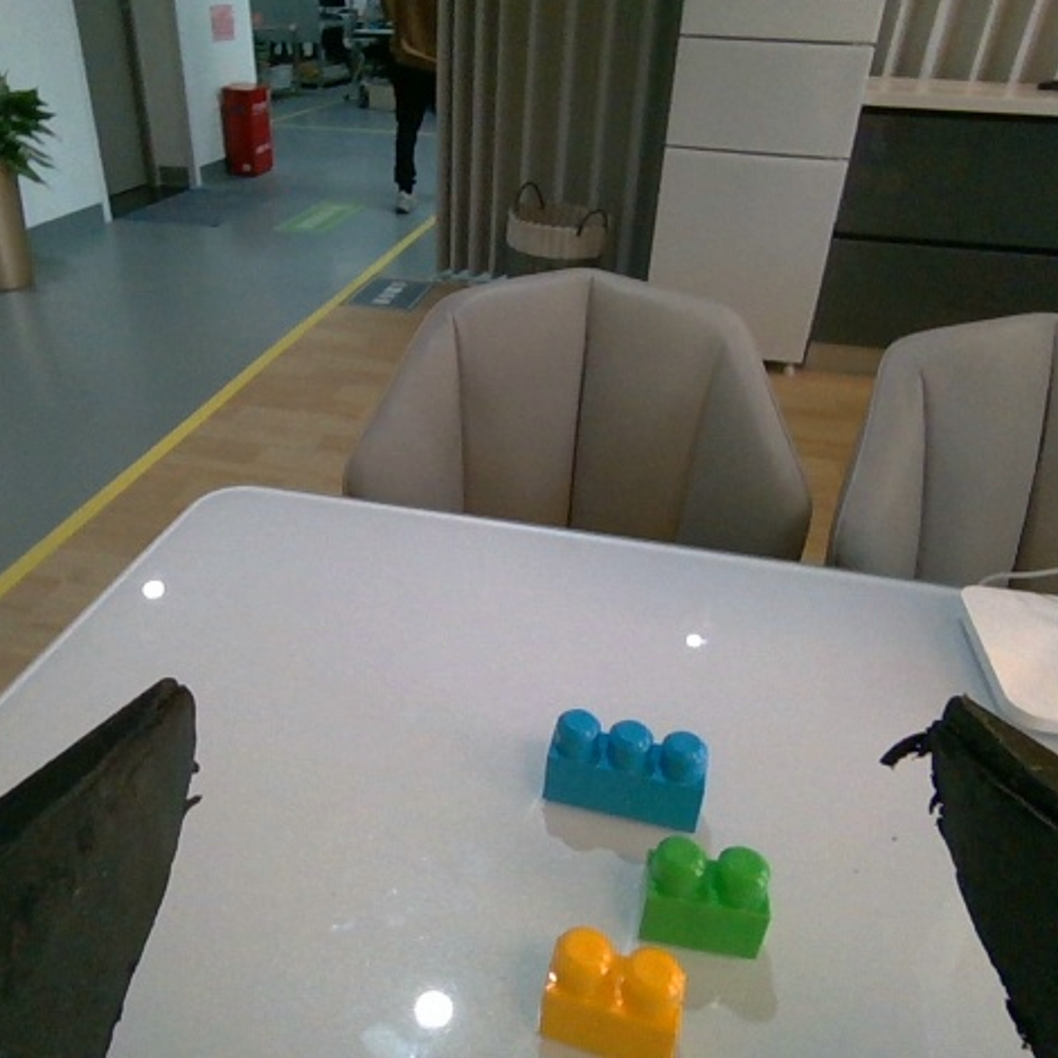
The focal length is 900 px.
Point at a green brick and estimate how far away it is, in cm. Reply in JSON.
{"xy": [705, 897], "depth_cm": 45.8}
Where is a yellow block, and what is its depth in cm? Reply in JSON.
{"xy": [613, 991], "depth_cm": 40.6}
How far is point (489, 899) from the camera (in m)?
0.506
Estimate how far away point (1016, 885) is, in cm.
8.4
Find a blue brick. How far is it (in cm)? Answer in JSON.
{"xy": [626, 768], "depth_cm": 53.2}
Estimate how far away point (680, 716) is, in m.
0.640
